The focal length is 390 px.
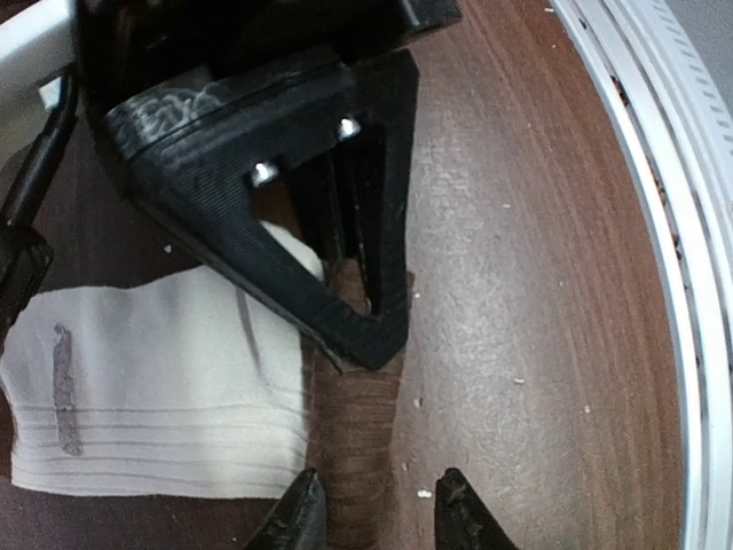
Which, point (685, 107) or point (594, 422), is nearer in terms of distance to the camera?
point (594, 422)

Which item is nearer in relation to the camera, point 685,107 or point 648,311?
point 648,311

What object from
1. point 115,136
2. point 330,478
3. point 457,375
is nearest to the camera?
point 115,136

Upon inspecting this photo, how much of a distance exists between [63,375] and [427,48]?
201 millimetres

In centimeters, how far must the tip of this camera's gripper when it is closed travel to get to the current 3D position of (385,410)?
2.2

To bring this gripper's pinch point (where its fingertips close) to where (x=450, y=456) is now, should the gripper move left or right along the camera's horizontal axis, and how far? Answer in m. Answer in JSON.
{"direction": "right", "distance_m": 0.024}

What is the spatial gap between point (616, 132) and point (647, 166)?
2.3 cm

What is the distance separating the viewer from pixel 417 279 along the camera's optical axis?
13.0 cm

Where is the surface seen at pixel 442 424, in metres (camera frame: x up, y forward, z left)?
(-0.046, 0.123, -0.022)

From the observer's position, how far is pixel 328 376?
0.343 ft

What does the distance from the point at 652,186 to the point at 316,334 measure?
170 millimetres

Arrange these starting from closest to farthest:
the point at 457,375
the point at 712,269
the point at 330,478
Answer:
1. the point at 330,478
2. the point at 457,375
3. the point at 712,269

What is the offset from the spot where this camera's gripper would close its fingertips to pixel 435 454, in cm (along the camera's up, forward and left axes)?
(-0.4, 2.8, -1.9)

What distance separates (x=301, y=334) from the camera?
11.6cm

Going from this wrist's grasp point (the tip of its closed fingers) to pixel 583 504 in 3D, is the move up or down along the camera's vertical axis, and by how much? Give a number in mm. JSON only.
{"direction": "down", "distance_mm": 34}

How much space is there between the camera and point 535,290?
0.134m

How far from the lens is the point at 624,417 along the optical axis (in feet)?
0.426

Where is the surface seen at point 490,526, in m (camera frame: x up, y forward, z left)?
(-0.047, 0.064, -0.023)

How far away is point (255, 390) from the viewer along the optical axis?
4.57 inches

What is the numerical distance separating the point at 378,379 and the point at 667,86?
23.4cm

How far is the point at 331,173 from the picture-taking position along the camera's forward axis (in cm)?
10.4

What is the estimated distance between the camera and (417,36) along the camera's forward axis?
0.063 m

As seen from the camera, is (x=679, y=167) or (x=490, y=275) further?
(x=679, y=167)

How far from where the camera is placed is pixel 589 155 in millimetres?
148

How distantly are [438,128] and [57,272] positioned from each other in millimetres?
161

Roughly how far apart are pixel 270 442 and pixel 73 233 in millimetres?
111

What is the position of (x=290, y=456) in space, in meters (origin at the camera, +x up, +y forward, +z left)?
(-0.055, 0.114, 0.028)
